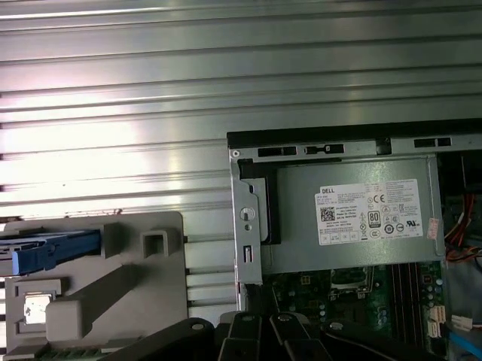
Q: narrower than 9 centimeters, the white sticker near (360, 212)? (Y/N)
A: Y.
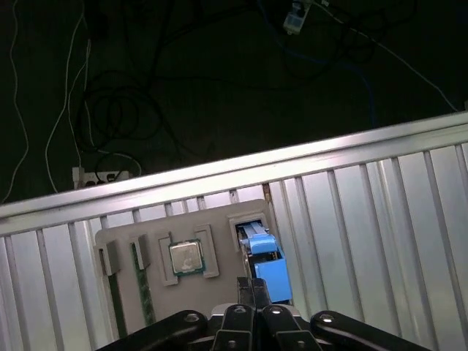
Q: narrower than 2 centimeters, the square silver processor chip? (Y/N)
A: N.
